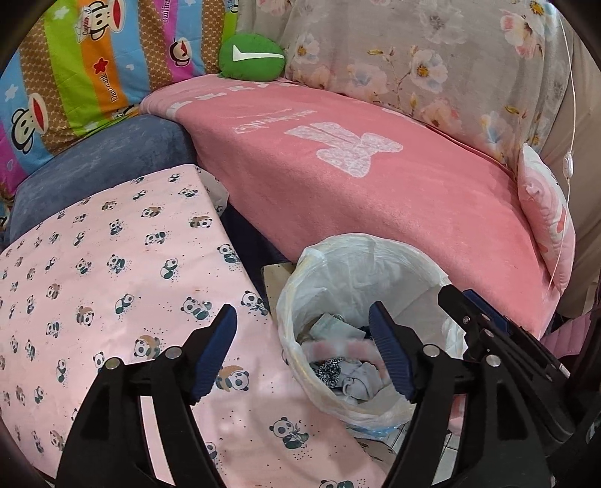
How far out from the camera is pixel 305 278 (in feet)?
0.90

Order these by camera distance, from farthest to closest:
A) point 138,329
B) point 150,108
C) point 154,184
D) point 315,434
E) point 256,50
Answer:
point 256,50, point 150,108, point 154,184, point 138,329, point 315,434

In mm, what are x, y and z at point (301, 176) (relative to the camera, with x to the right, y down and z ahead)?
(1, -122, 408)

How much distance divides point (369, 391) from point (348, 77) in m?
1.11

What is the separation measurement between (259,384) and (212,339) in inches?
5.56

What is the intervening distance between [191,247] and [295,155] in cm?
25.1

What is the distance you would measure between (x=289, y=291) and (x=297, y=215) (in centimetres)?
23.6

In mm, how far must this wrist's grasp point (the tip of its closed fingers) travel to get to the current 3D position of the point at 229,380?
136

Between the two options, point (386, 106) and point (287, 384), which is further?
point (386, 106)

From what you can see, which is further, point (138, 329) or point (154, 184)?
point (154, 184)

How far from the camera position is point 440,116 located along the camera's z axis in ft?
2.25

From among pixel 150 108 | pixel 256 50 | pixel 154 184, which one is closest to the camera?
pixel 154 184

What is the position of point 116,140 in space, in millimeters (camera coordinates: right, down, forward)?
(-637, -354, 545)

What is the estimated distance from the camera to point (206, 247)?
0.973 feet

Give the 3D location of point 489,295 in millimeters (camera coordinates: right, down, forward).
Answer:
(302, 83, 274)

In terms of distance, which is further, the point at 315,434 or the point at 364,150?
the point at 364,150

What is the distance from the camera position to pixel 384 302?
393mm

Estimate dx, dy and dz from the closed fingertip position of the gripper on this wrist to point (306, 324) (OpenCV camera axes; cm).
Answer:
(1.0, 12.0, 29.3)

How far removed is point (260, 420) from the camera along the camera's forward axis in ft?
0.55

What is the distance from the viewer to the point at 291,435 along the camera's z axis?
161 millimetres

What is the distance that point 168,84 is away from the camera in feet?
2.46

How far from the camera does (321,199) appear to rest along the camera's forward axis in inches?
15.93

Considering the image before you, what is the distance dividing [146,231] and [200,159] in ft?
1.48

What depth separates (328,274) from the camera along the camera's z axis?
0.34 m

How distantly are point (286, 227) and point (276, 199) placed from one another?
63mm

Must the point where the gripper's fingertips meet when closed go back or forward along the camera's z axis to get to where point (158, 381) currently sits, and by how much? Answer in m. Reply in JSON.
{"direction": "back", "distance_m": 0.073}

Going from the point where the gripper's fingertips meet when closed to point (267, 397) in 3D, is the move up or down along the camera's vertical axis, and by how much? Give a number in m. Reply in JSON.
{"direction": "down", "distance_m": 0.112}
